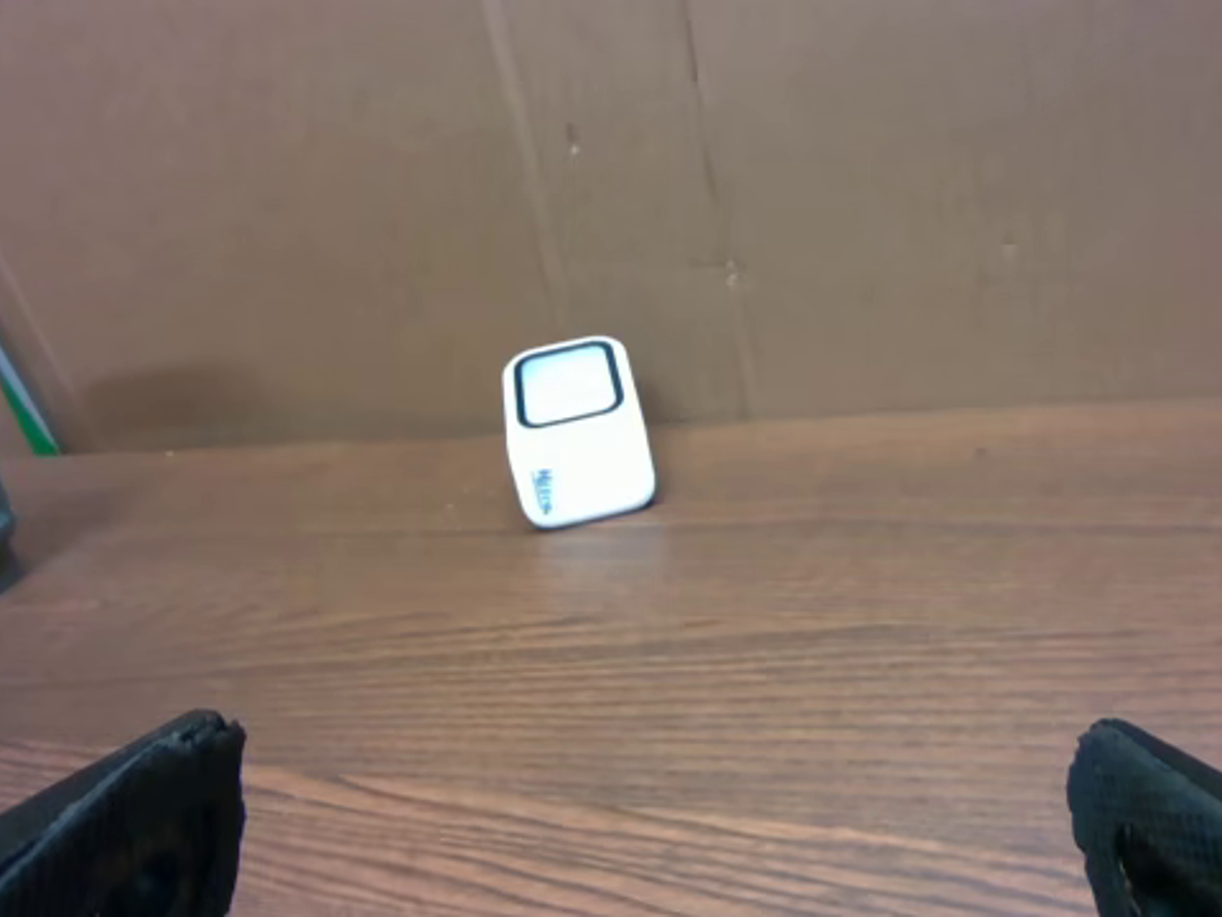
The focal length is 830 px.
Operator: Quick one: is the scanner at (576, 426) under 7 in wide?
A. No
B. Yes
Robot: B
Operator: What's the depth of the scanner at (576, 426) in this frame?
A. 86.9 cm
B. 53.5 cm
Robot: B
